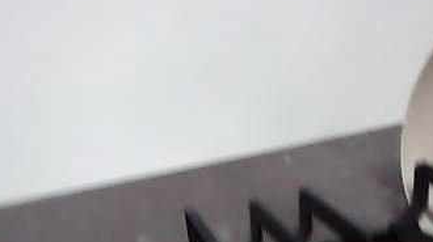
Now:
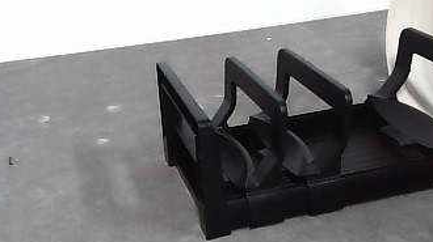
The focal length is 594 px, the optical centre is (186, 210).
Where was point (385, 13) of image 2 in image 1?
[399, 131]
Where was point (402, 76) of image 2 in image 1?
[420, 206]
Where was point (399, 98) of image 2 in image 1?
[421, 225]
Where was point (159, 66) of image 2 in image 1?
[187, 213]
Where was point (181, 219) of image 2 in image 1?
out of view
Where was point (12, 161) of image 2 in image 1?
out of view
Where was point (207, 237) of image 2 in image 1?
out of view
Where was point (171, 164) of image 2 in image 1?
out of view
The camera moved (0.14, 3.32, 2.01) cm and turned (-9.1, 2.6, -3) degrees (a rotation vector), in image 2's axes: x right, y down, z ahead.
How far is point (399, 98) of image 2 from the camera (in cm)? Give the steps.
Match in image 1: (421, 225)
Lens distortion: small
With the camera's turn undone = (421, 225) rotated by (9.1, -2.6, 3) degrees = (393, 142)
Disparity in y = 142 - 98 = 44 px
Pixels from centre = 142 - 210 = -68 px
Depth = (focal length × move down - pixels from centre × move ahead) / disparity = (594 × 3.32 - (-68) × 2.01) / 44 = (1972.08 - (-136.68)) / 44 = 2108.76 / 44 = 47.9 cm
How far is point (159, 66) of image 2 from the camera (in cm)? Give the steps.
Match in image 1: (187, 213)
Lens distortion: small
With the camera's turn undone = (187, 213) rotated by (9.1, -2.6, 3) degrees = (162, 117)
Disparity in y = 117 - 66 = 51 px
Pixels from centre = 117 - 210 = -93 px
Depth = (focal length × move down - pixels from centre × move ahead) / disparity = (594 × 3.32 - (-93) × 2.01) / 51 = (1972.08 - (-186.93)) / 51 = 2159.01 / 51 = 42.3 cm
